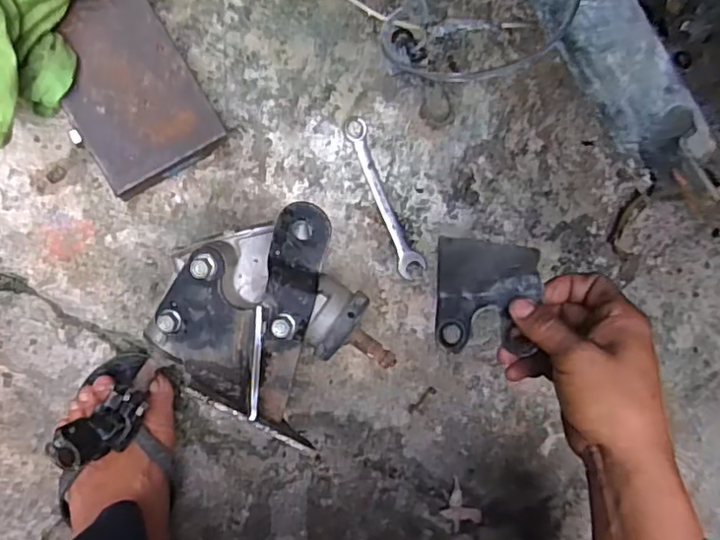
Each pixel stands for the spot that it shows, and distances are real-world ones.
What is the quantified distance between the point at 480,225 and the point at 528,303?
0.207m

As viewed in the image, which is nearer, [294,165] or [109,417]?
[109,417]

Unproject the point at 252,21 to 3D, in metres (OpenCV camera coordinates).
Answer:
(-0.104, -0.241, 0.574)

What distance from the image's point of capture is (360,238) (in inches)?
23.25

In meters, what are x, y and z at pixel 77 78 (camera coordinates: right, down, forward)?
(-0.238, -0.162, 0.490)

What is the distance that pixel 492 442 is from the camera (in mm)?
614

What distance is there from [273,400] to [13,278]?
29.3cm

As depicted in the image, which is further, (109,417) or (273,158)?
(273,158)

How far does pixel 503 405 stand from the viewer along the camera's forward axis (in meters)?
0.617

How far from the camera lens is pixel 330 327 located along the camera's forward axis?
0.486m

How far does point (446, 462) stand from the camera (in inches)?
24.49

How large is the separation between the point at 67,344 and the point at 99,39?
0.284 meters

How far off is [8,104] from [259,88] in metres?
0.222

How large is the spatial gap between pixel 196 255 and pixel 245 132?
0.173 metres

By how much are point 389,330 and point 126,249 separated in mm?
263

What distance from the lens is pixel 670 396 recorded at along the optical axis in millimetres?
671

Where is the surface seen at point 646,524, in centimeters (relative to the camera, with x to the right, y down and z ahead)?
(16.6, 14.8, 35.9)

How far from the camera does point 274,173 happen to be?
1.889 ft

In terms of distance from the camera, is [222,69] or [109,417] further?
[222,69]

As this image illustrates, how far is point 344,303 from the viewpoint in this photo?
1.624 ft

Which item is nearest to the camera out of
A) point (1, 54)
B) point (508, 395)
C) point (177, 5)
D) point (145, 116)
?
point (1, 54)

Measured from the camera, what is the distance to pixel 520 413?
0.618 meters

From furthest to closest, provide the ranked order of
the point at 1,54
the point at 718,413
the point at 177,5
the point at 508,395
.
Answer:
the point at 718,413 → the point at 508,395 → the point at 177,5 → the point at 1,54
